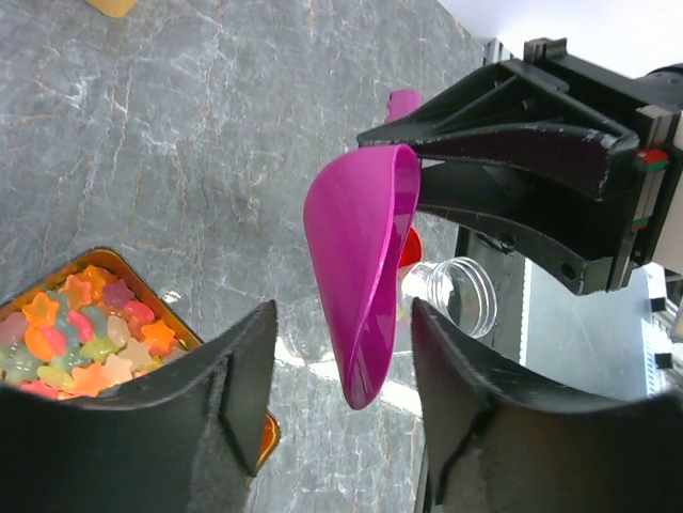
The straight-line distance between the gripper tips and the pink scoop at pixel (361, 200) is 3.9 centimetres.
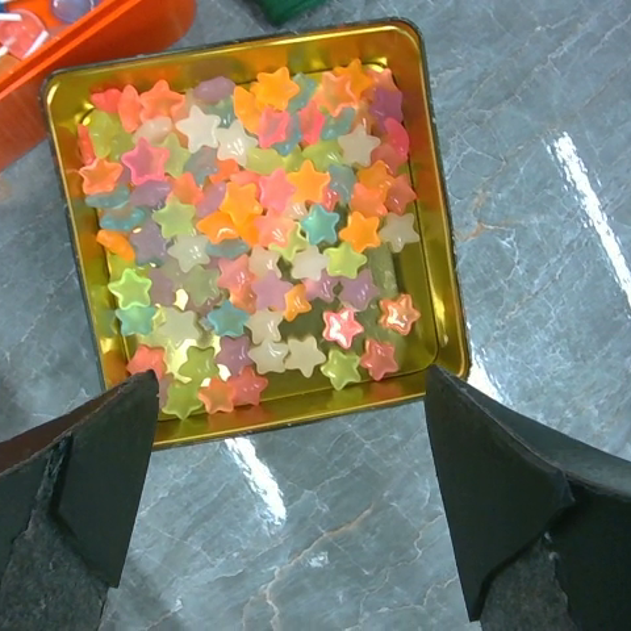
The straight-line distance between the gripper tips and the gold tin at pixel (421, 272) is 15.4 centimetres.
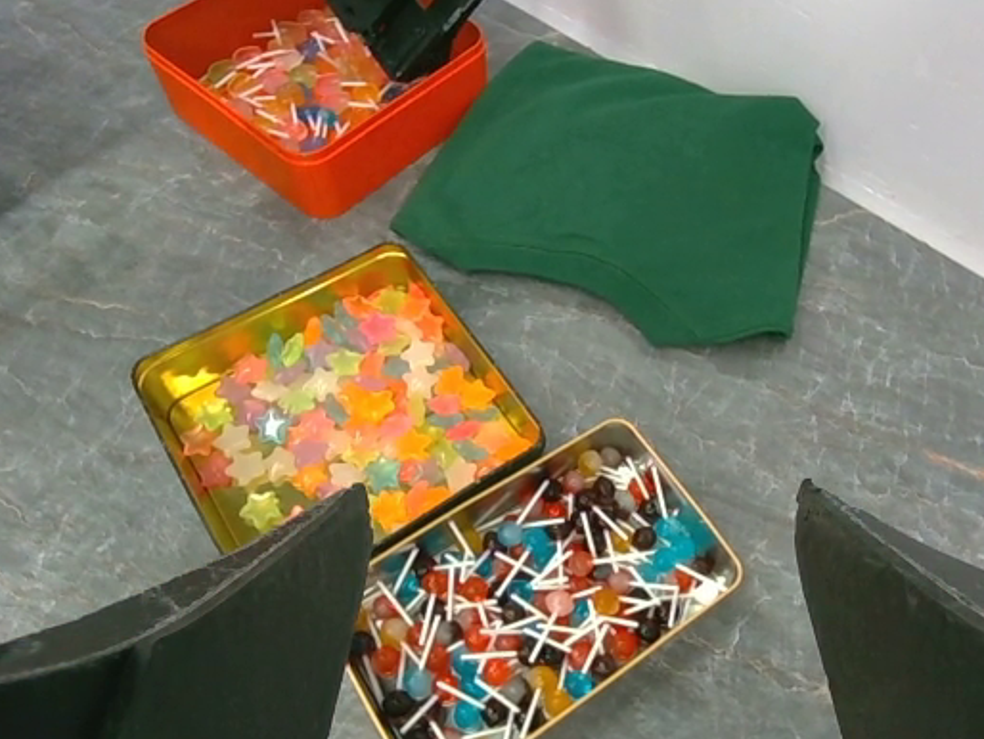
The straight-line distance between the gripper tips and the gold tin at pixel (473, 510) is 26.0 centimetres.
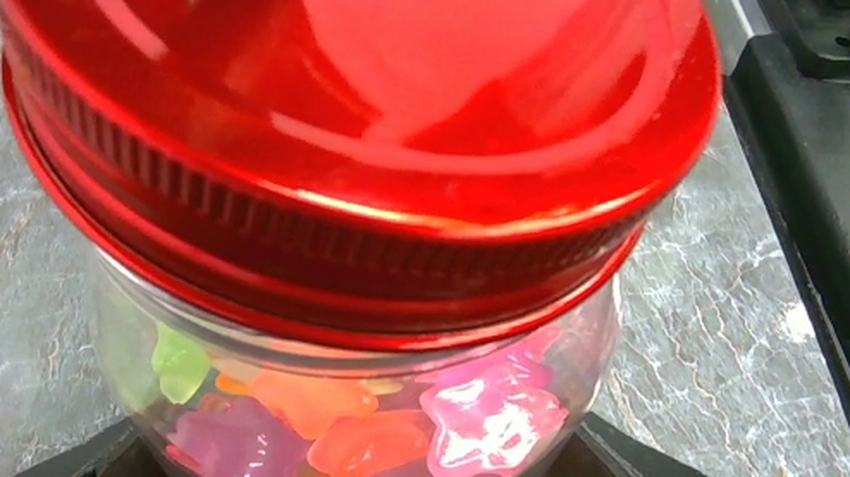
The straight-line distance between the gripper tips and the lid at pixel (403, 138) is 10.8 centimetres.
